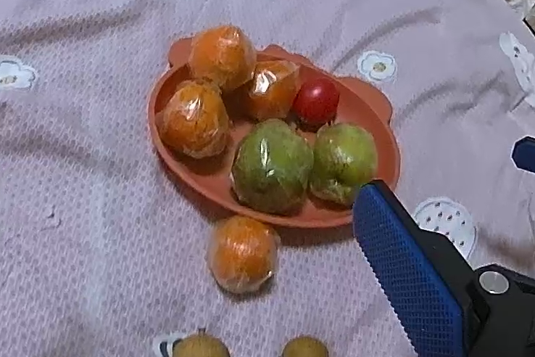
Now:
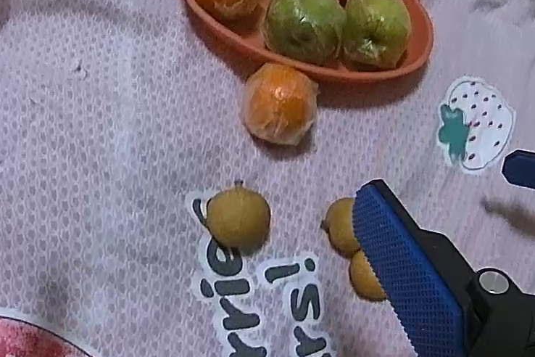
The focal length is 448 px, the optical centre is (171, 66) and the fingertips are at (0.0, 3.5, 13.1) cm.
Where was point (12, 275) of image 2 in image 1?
out of view
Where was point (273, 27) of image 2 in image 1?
[240, 176]
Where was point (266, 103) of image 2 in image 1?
[229, 260]
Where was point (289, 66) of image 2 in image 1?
[253, 219]
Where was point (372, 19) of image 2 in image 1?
[339, 161]
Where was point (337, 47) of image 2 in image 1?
[302, 192]
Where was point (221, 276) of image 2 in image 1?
out of view
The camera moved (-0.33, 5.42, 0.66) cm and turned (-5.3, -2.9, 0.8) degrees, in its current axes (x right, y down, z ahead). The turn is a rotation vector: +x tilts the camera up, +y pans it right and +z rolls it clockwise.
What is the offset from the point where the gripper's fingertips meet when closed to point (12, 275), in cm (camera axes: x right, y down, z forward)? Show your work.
In image 1: out of view, so can't triangulate
Depth by eye ≈ 14.5 cm
Right of the camera ≈ -5.9 cm
Down from the camera ≈ 7.7 cm
Offset = (right, down, depth) − fingertips = (-5.9, 7.7, 14.5) − (0.0, 3.5, 13.1) = (-5.9, 4.2, 1.4) cm
Between the fingers? no
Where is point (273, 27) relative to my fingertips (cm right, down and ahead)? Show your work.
In image 1: (240, 176)
Lens distortion: small
Without the rotation = (240, 176) rotated by (5.3, 2.9, -0.8) degrees = (263, 133)
Disparity in y = 133 − 27 = 106 px
Pixels from centre = 133 − 66 = 67 px
Depth = (focal length × move down − pixels from centre × move ahead) ÷ disparity = (448 × 5.42 − 67 × 0.66) ÷ 106 = (2428.16 − 44.22) ÷ 106 = 2383.94 ÷ 106 = 22.5 cm
Right of the camera ≈ 5.3 cm
Down from the camera ≈ -2.0 cm
Offset = (right, down, depth) − fingertips = (5.3, -2.0, 22.5) − (0.0, 3.5, 13.1) = (5.3, -5.5, 9.4) cm
Between the fingers? no
